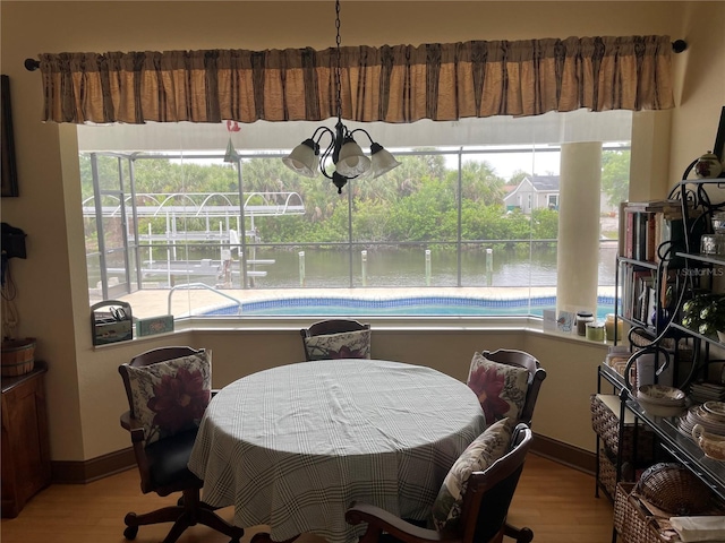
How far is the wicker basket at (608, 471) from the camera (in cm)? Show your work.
Opposite edges: (601, 447), (613, 500)
Real size ≈ 28.0 cm
Apparent size = √((613 − 601)² + (500 − 447)²) = 54 px
Focal length ≈ 490 px
Depth = focal length × real size / apparent size = 490 × 28.0 / 54 = 254.1 cm
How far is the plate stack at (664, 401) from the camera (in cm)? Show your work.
Opposite edges: (636, 397), (686, 405)
Real size ≈ 21.2 cm
Apparent size = √((686 − 636)² + (405 − 397)²) = 51 px
Depth = focal length × real size / apparent size = 490 × 21.2 / 51 = 203.7 cm
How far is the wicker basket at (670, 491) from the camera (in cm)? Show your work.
Opposite edges: (643, 471), (710, 511)
Real size ≈ 30.3 cm
Apparent size = √((710 − 643)² + (511 − 471)²) = 78 px
Depth = focal length × real size / apparent size = 490 × 30.3 / 78 = 190.3 cm
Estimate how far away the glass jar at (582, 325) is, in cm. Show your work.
Opposite edges: (584, 311), (584, 336)
Real size ≈ 15.2 cm
Apparent size = 336 − 311 = 25 px
Depth = focal length × real size / apparent size = 490 × 15.2 / 25 = 297.9 cm
